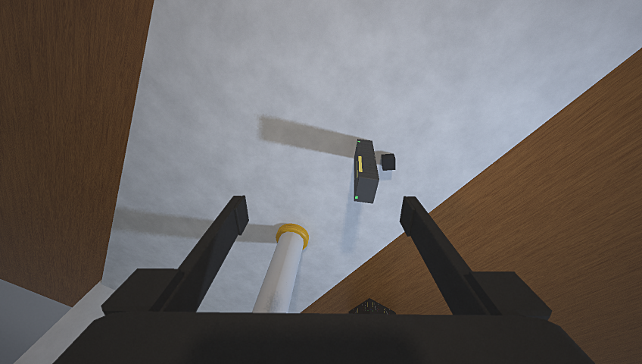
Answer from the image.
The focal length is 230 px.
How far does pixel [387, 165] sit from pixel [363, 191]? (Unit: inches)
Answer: 5.7
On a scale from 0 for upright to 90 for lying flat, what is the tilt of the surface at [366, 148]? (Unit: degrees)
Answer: 0
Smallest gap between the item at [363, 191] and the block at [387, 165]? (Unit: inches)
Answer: 1.0
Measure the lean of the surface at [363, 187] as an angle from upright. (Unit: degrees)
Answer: 90
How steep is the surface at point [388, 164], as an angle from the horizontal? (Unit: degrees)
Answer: 0
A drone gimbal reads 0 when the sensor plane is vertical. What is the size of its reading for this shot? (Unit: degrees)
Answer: 58
